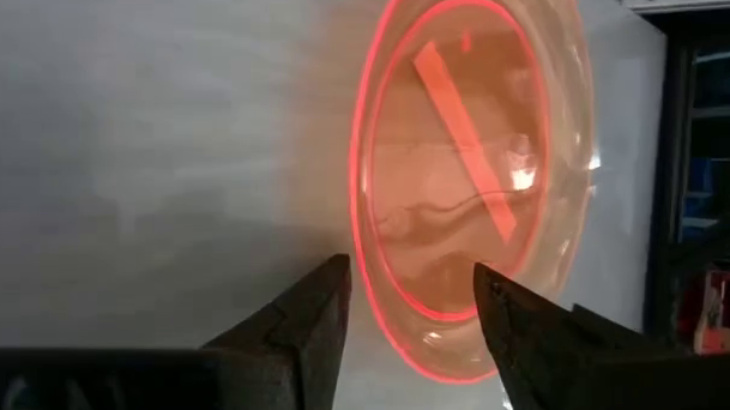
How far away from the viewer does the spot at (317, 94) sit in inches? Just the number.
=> 4.3
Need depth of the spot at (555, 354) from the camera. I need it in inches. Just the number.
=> 2.6
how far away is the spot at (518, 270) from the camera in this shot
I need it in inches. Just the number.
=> 7.1
